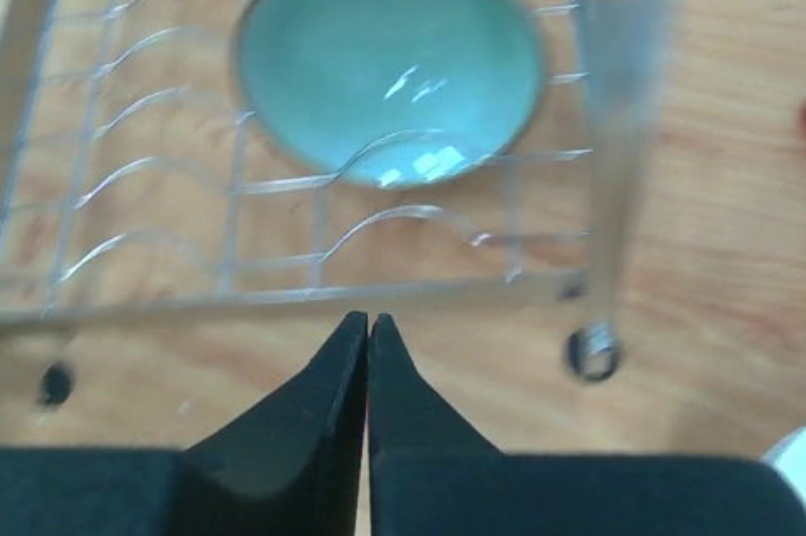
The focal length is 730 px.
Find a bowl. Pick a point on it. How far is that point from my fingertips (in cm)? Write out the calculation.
Where the fingertips would meet: at (368, 329), depth: about 14.9 cm
Bowl: at (386, 44), depth: about 28.6 cm
Ahead = object depth - fingertip depth = 28.6 - 14.9 = 13.7 cm
Right of the fingertips: about 0.2 cm
Down from the fingertips: about -9.4 cm
Straight-line distance = sqrt(ahead^2 + right^2 + down^2) = sqrt(13.7^2 + 0.2^2 + (-9.4)^2) = 16.6 cm
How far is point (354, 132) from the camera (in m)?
0.305
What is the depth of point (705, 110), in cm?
35.2
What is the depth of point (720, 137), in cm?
34.5
